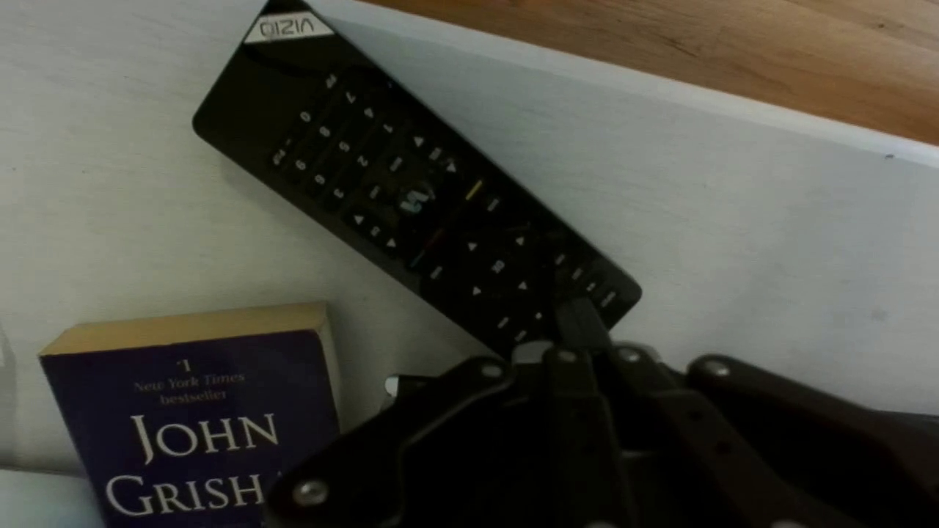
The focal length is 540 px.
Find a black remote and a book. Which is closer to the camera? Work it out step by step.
Black remote: at (308, 114), depth ≈ 17.4 cm
Book: at (196, 394), depth ≈ 20.2 cm
Comparison: 17.4 < 20.2
Closer to the camera: black remote
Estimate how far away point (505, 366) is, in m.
0.122
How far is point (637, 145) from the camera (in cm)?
20.8
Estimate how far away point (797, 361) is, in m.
0.243
